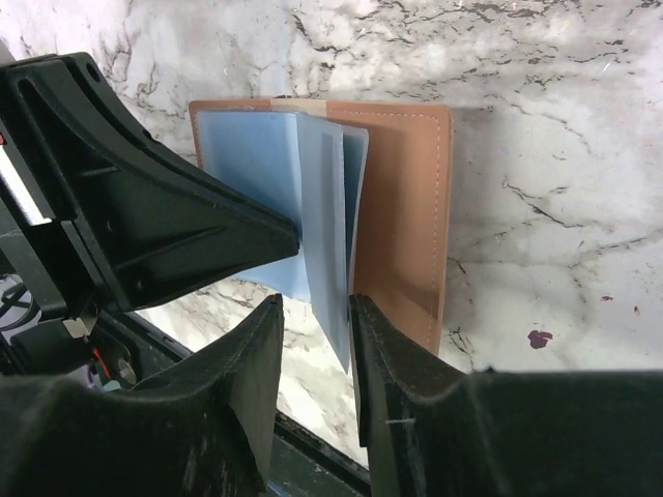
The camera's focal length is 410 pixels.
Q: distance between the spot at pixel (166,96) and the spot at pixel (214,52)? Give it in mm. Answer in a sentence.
As the crow flies, the spot at pixel (166,96) to the spot at pixel (214,52) is 53 millimetres.

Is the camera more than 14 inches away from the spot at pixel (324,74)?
No.

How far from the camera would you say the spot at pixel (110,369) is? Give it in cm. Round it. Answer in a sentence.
Looking through the camera, the spot at pixel (110,369) is about 45 centimetres away.

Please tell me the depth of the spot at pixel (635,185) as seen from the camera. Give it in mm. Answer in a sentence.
The spot at pixel (635,185) has a depth from the camera of 125 millimetres.

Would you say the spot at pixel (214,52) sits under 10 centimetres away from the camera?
No.

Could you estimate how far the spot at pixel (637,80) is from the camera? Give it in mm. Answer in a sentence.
Seen from the camera, the spot at pixel (637,80) lies at a depth of 116 millimetres.

